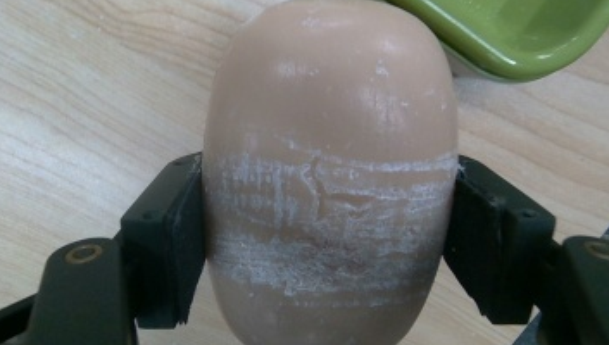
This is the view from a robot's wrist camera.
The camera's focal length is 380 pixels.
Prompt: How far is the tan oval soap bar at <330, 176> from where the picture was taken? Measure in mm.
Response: 70

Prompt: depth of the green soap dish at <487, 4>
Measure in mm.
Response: 123

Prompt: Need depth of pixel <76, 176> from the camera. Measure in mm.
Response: 140

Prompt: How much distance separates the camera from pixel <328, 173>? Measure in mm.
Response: 70

